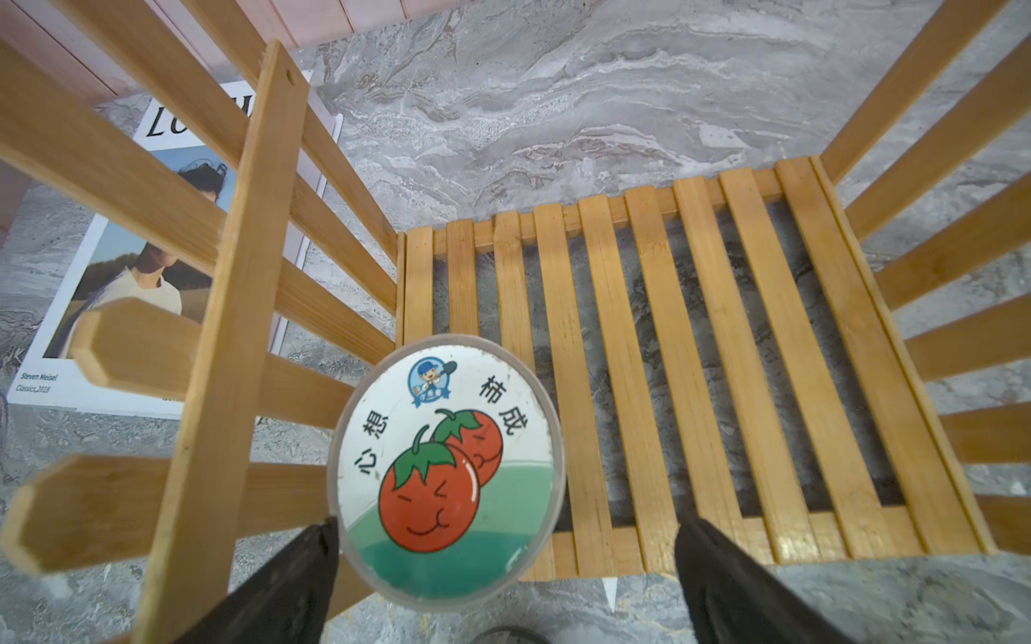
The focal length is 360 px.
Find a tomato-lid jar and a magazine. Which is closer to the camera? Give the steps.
Tomato-lid jar: pixel (445, 481), depth ≈ 11.6 cm
Magazine: pixel (120, 266), depth ≈ 26.7 cm
Compare the depths: 11.6 < 26.7
Answer: tomato-lid jar
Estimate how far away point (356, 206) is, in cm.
20.3
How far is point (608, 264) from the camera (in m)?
0.220
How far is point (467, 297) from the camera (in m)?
0.230
